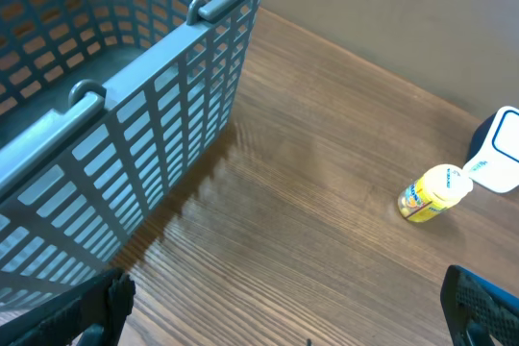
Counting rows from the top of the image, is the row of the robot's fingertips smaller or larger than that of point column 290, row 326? Smaller.
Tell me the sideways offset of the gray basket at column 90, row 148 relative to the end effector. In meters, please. 0.127 metres left.
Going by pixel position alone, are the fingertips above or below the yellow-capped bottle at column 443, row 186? Below.
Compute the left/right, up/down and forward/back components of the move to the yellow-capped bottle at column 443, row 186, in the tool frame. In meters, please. 0.207 metres right; 0.124 metres down; 0.290 metres forward.
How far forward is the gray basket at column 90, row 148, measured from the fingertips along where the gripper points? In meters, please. About 0.116 metres.
